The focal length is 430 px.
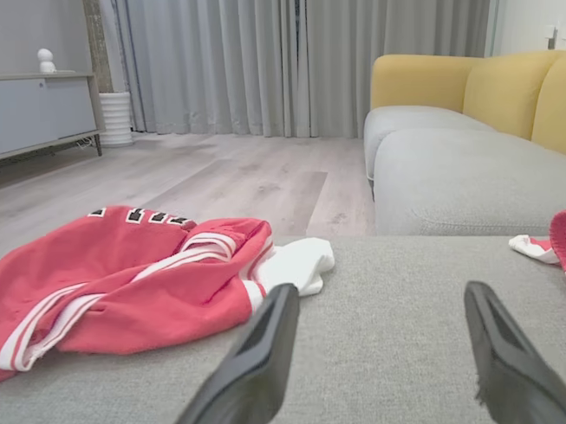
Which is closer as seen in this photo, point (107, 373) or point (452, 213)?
point (107, 373)

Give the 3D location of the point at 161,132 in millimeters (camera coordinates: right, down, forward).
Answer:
(-1016, -672, 4085)

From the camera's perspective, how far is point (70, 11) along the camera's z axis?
3.314 metres

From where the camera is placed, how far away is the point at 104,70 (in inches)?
132.57

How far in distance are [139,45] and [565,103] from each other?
3.464m

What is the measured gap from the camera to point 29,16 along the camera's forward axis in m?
2.967

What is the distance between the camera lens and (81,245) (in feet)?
1.249

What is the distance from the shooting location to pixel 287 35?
367.9 cm

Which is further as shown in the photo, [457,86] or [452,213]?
[457,86]

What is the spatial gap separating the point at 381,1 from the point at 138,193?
8.316 ft

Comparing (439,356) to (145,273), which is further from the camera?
(145,273)

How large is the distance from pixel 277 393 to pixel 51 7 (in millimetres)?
3645

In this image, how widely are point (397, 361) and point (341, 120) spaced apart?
369.0 cm

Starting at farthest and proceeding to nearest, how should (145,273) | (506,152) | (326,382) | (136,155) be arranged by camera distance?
1. (136,155)
2. (506,152)
3. (145,273)
4. (326,382)

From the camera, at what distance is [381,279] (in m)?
0.368

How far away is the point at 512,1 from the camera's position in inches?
108.82

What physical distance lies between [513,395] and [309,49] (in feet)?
12.710

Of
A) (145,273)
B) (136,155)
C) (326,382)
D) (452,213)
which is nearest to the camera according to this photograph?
(326,382)

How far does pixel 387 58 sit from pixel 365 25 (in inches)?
35.10

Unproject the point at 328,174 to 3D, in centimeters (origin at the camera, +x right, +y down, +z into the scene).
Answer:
(26.7, -21.5, 246.8)

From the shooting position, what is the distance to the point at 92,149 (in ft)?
10.763

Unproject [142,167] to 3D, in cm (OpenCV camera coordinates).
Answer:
(-79.2, -24.8, 273.8)

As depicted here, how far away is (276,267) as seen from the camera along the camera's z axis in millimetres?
363
